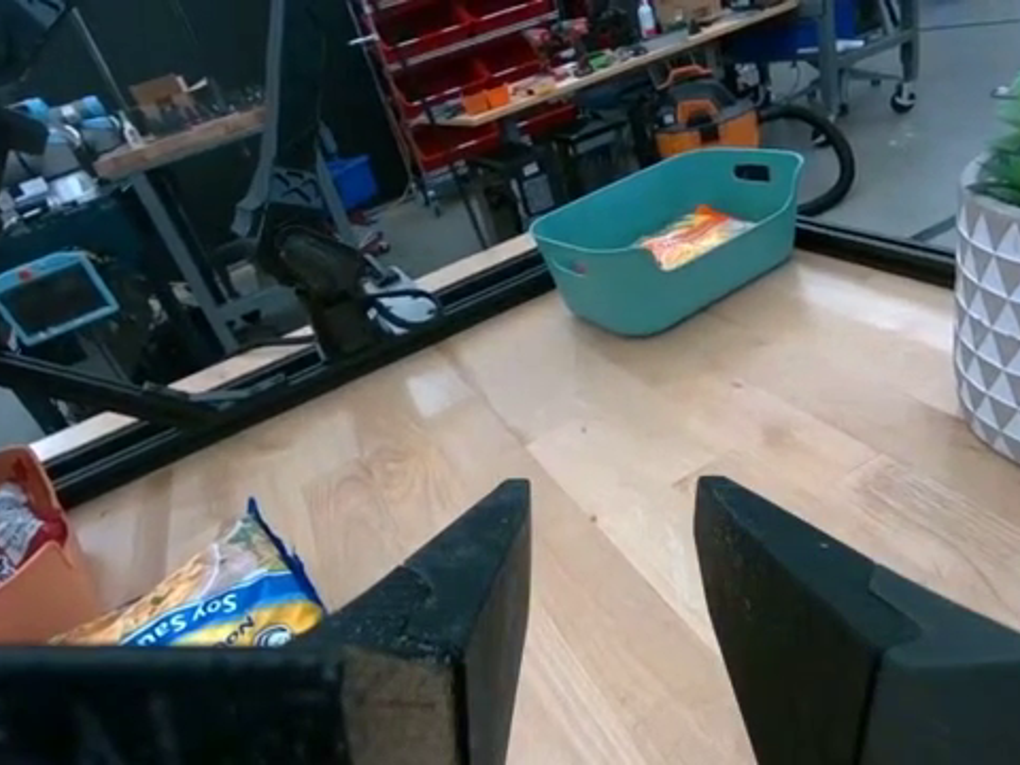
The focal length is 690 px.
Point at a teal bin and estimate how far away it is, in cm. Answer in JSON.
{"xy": [630, 296], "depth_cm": 49.6}
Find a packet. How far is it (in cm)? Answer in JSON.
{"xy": [236, 598], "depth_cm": 31.9}
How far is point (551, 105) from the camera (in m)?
2.964
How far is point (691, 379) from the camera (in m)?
0.454
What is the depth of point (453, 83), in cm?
389.7
